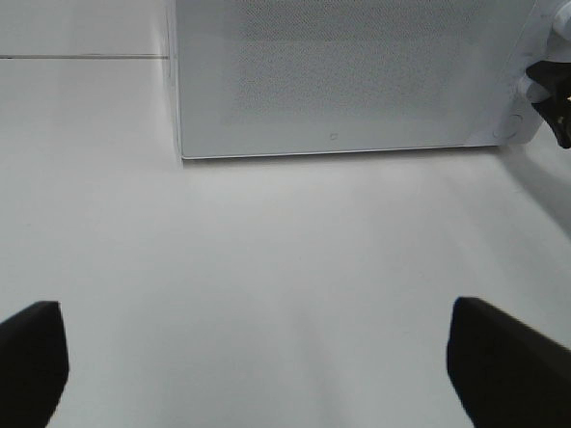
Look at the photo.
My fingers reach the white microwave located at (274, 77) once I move 0.018 m right, 0.030 m up and 0.360 m forward.
